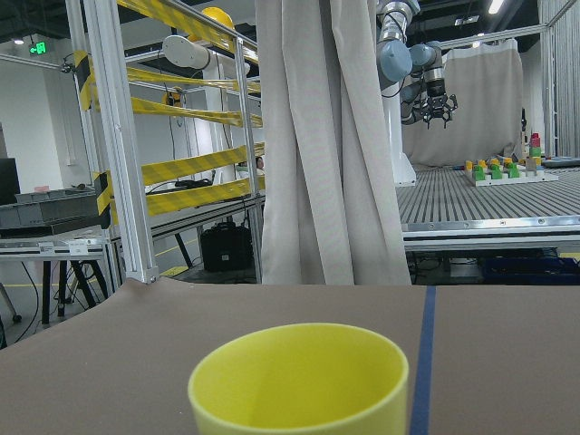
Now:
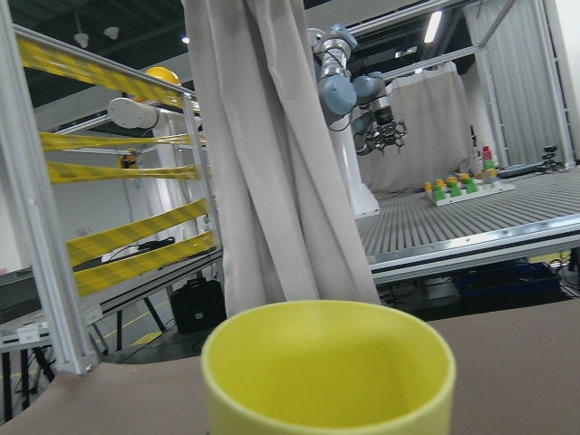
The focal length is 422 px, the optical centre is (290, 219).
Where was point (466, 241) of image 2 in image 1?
[500, 223]
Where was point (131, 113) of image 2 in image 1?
[184, 52]
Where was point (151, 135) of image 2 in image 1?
[201, 76]
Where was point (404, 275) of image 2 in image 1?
[435, 246]
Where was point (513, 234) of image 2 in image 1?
[548, 223]
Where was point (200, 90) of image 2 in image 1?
[261, 40]
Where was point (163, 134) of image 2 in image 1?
[212, 77]
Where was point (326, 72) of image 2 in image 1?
[385, 35]
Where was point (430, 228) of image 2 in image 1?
[466, 207]
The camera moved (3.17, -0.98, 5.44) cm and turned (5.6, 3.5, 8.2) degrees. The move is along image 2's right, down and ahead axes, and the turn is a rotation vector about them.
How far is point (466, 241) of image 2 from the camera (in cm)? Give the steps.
Same point in image 1: (500, 223)
Lens distortion: small
Without the rotation = (500, 223) rotated by (-5.6, -3.5, -8.2) degrees = (471, 236)
Disparity in x = 471 - 466 = 5 px, too small to triangulate
Estimated depth ≈ 96.2 cm
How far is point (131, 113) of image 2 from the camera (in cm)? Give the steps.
Same point in image 1: (184, 52)
Lens distortion: small
Without the rotation = (184, 52) rotated by (-5.6, -3.5, -8.2) degrees = (140, 114)
Disparity in x = 140 - 131 = 9 px, too small to triangulate
Estimated depth ≈ 213.8 cm
